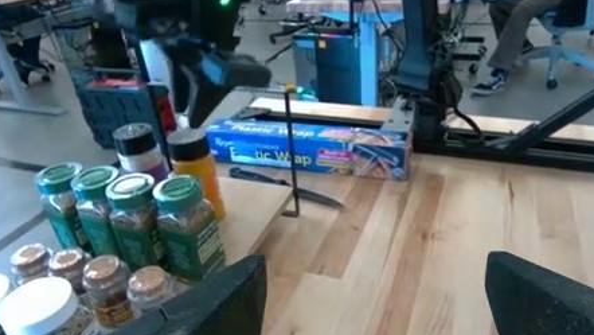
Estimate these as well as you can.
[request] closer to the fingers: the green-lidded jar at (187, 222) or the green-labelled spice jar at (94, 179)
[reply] green-lidded jar
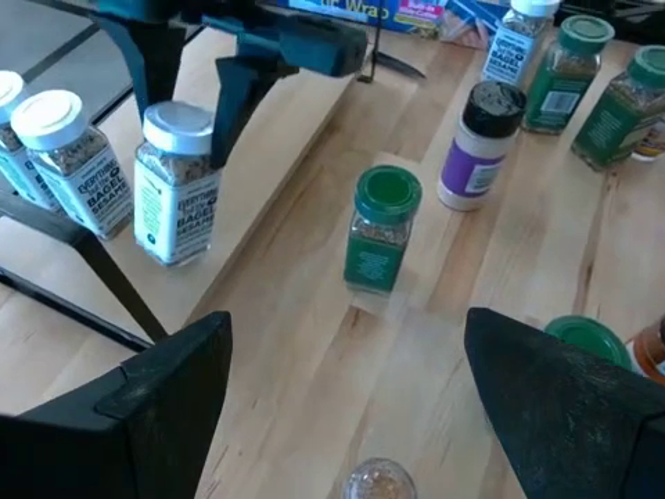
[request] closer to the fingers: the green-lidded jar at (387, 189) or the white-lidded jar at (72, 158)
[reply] green-lidded jar
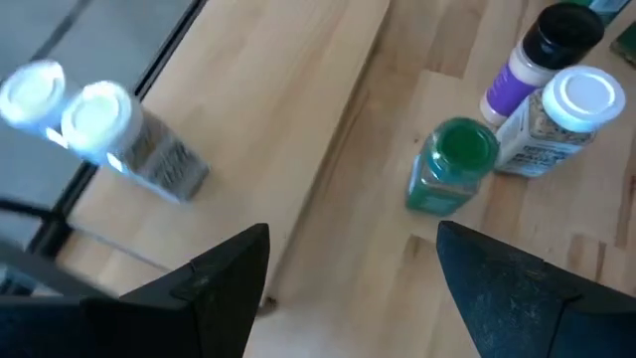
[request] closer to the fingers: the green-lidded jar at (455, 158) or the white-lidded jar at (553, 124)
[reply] green-lidded jar
